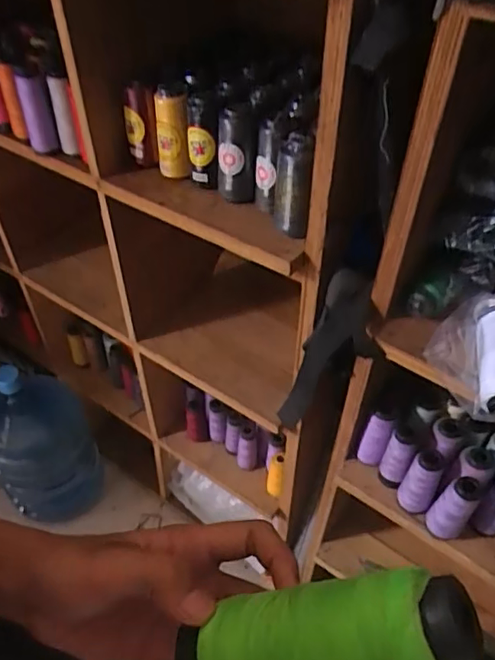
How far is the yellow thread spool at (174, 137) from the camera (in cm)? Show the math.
Opposite edges: (169, 84), (175, 179)
True span: about 12.2 cm
Span in pixels = sqrt((175 - 169)^2 + (179 - 84)^2) = 95 px
Focal length: about 550 px
Depth = focal length * true span / span in pixels = 550 * 12.2 / 95 = 70.6 cm
